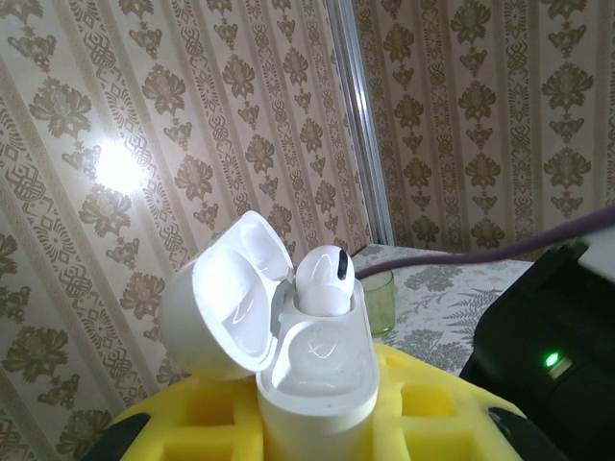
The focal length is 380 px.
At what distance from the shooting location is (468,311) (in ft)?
1.943

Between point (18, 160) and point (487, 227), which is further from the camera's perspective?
point (487, 227)

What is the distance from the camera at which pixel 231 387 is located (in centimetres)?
6.9

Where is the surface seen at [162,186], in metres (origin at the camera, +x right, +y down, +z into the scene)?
(-0.224, -0.067, 0.564)

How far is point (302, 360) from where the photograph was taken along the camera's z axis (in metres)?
0.069

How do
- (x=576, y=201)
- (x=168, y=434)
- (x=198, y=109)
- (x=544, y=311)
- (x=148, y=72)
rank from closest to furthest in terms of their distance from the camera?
(x=168, y=434) → (x=544, y=311) → (x=148, y=72) → (x=198, y=109) → (x=576, y=201)

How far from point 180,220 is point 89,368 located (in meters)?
0.240

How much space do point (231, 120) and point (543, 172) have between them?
0.558 meters

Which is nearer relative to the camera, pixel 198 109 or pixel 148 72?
pixel 148 72

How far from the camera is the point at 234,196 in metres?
0.658

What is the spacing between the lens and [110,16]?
1.624 feet

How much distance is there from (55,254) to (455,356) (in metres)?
0.543

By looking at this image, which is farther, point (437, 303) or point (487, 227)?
point (487, 227)

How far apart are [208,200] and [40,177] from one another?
0.760 feet

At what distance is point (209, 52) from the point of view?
1.972ft

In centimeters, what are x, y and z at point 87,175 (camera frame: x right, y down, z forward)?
(-29.5, -7.4, 49.1)

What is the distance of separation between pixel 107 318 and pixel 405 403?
0.550 metres

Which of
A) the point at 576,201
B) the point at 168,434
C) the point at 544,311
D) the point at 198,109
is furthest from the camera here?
the point at 576,201

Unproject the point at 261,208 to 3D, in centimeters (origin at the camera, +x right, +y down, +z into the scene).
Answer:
(-9.1, -4.1, 70.0)

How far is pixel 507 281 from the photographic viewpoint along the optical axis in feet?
2.110

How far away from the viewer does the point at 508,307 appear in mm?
166

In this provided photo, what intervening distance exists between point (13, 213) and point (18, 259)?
5.5 cm

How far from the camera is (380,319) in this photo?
0.573m
